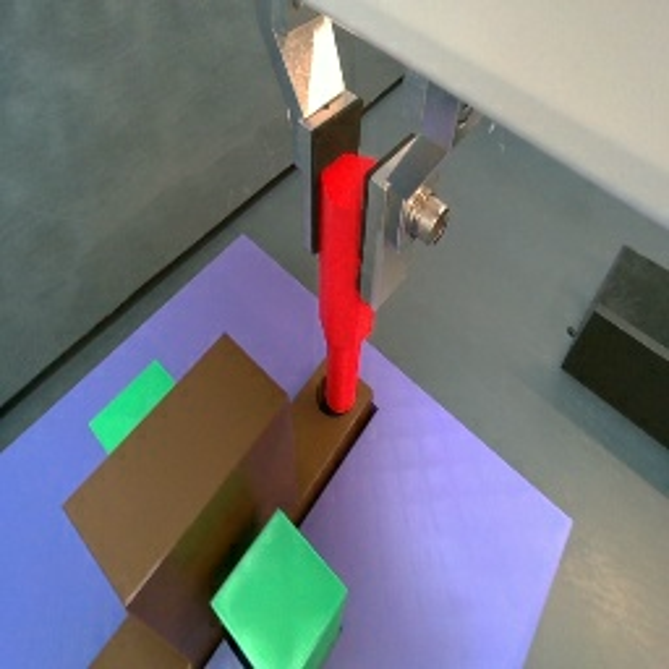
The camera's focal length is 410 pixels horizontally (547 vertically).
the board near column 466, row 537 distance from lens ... 18.7 cm
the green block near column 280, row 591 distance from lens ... 12.4 cm
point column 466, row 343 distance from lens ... 30.9 cm
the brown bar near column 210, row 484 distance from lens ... 11.4 cm
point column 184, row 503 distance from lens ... 11.1 cm
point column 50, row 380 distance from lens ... 28.6 cm
